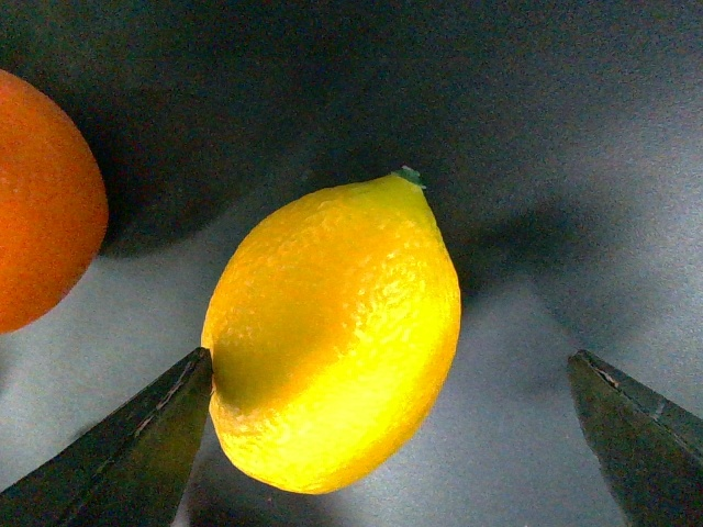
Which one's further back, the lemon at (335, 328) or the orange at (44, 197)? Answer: orange
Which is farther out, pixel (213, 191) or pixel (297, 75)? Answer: pixel (213, 191)
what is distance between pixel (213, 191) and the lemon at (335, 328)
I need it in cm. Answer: 10.0
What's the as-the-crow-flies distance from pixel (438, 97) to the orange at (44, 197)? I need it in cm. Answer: 12.2
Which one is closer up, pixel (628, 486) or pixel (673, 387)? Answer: pixel (628, 486)
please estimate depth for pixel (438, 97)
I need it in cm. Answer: 13.1
